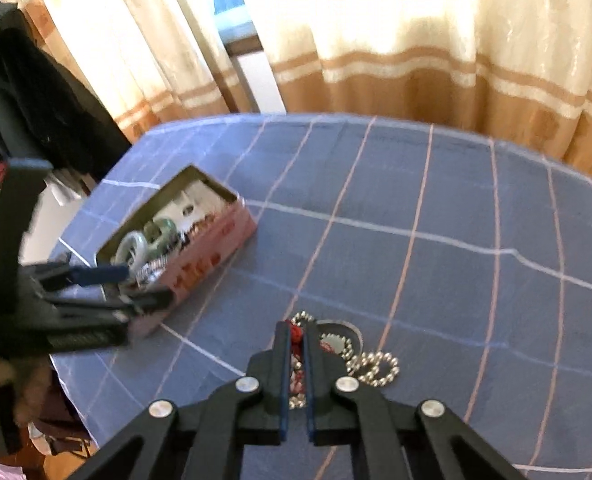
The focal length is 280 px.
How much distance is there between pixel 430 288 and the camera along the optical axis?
22.2cm

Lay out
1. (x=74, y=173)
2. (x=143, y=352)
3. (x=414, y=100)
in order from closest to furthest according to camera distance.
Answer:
(x=143, y=352) → (x=414, y=100) → (x=74, y=173)

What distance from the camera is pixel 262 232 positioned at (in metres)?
0.315

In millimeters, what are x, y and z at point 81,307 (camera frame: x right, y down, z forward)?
(-126, 37, 123)

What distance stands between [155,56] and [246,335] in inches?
35.76

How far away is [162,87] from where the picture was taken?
89.7cm

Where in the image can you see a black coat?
(23, 99)

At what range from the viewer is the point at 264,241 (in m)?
0.306

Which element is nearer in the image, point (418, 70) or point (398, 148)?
point (398, 148)

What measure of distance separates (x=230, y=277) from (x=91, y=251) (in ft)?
1.073

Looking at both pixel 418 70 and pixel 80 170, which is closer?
pixel 418 70

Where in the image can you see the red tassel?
(296, 333)

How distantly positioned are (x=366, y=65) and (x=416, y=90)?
0.503ft

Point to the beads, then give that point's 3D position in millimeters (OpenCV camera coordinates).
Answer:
(375, 365), at (61, 96, 192)

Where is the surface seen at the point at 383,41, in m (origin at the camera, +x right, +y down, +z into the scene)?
(0.199, -0.457, 0.494)

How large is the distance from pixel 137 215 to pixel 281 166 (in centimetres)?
21.7

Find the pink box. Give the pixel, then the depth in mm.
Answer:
(205, 254), 285 mm

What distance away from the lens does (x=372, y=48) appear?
528 millimetres

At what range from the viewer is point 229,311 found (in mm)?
265

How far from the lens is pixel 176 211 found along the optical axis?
0.382 metres

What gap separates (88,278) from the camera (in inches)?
7.44
